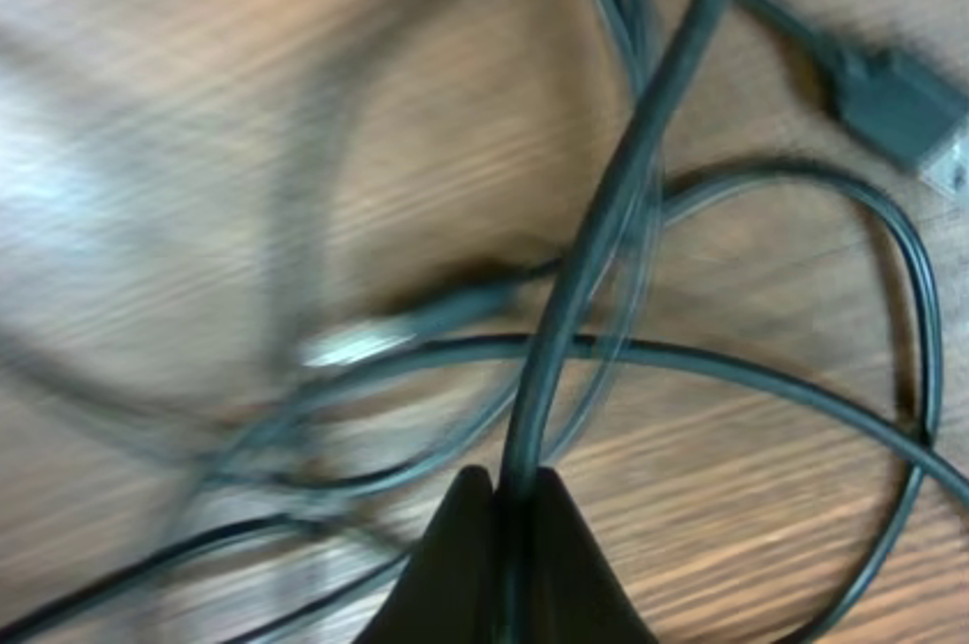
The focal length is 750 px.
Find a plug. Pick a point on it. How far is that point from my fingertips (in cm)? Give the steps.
Where the fingertips would meet: at (508, 502), depth: about 9.5 cm
Plug: at (903, 106), depth: about 11.3 cm
Ahead = object depth - fingertip depth = 11.3 - 9.5 = 1.8 cm
Right of the fingertips: about 6.0 cm
Down from the fingertips: about -5.3 cm
Total distance = sqrt(ahead^2 + right^2 + down^2) = sqrt(1.8^2 + 6.0^2 + (-5.3)^2) = 8.2 cm
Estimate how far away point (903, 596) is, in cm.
14.8
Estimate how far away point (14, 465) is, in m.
0.136
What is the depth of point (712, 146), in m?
0.119
